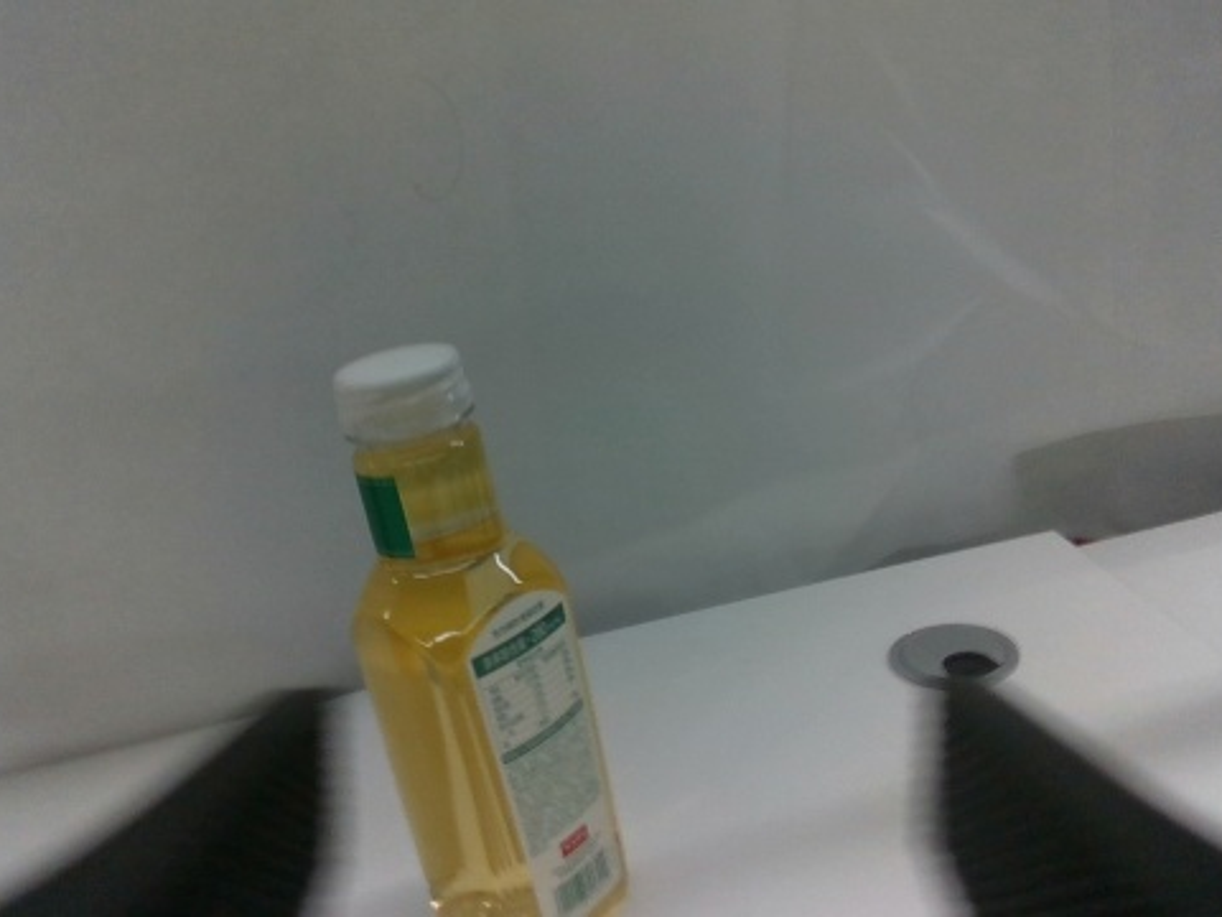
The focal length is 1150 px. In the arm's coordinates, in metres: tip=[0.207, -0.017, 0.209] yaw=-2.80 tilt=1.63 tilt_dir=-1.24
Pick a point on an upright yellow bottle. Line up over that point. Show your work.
Upright yellow bottle: pixel (477, 699)
Going straight down, the gripper lands: below the image
Offset right in the image ≈ -0.059 m
Offset up in the image ≈ 0.205 m
Image right, in the arm's axes = (cos(yaw), sin(yaw)) = (cos(-2.80), sin(-2.80)) = (-0.942, -0.335)
Image up, in the arm's axes = (-sin(yaw), cos(yaw)) = (0.335, -0.942)
Move = offset right × image right + offset up × image up = -0.059 × (-0.942, -0.335) + 0.205 × (0.335, -0.942) = (0.124, -0.173) m
Goal = tip + move = (0.207, -0.017) + (0.124, -0.173) = (0.331, -0.190) m
Length of the move = √(0.124² + (-0.173)²) = 0.213 m
Lined up before moving (within 0.02 m)? 0.213 ≥ 0.02, so no
